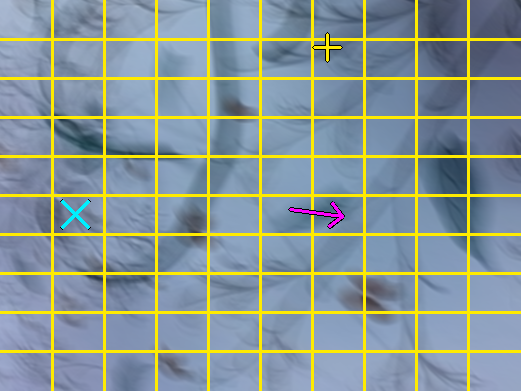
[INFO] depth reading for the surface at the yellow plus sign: 11.8 cm
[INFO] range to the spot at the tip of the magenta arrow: 11.8 cm
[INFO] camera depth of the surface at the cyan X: 18.1 cm
